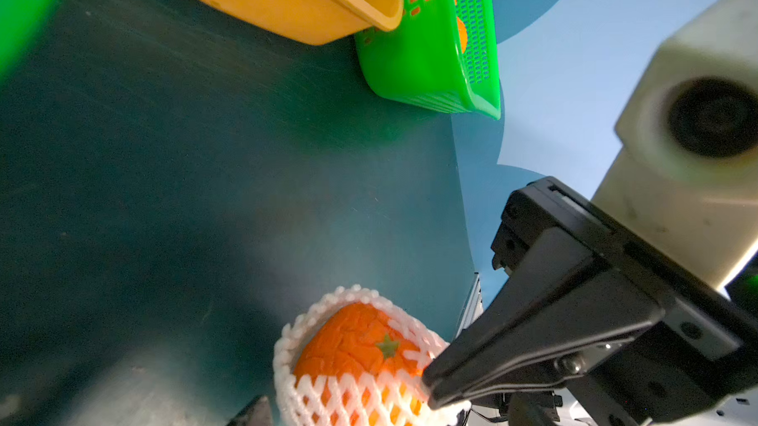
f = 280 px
lateral correction for the perforated green plastic basket at <416, 65> = right
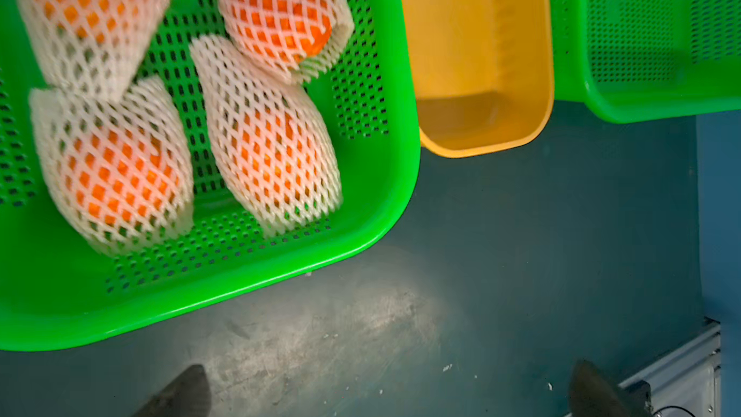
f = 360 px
lateral correction for the orange at <122, 179> = left
